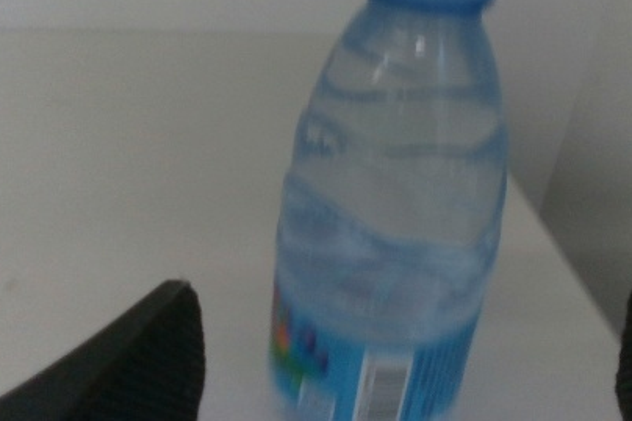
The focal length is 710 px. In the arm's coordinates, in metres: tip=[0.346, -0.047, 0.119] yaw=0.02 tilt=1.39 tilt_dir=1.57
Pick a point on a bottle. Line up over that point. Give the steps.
Bottle: pixel (351, 352)
Where the gripper would land: below the picture
Error right in the picture ≈ -0.006 m
Error up in the picture ≈ 0.051 m
Picture right, in the arm's axes = (cos(yaw), sin(yaw)) = (cos(0.02), sin(0.02)) = (1.000, 0.020)
Picture up, in the arm's axes = (-sin(yaw), cos(yaw)) = (-0.020, 1.000)
Move = error right · picture right + error up · picture up = -0.006 · (1.000, 0.020) + 0.051 · (-0.020, 1.000) = (-0.007, 0.051) m
Goal = tip + move = (0.346, -0.047) + (-0.007, 0.051) = (0.339, 0.004) m
Distance to move = √((-0.007)² + 0.051²) = 0.051 m
Lined up to begin with (within 0.02 m)? 0.051 ≥ 0.02, so no
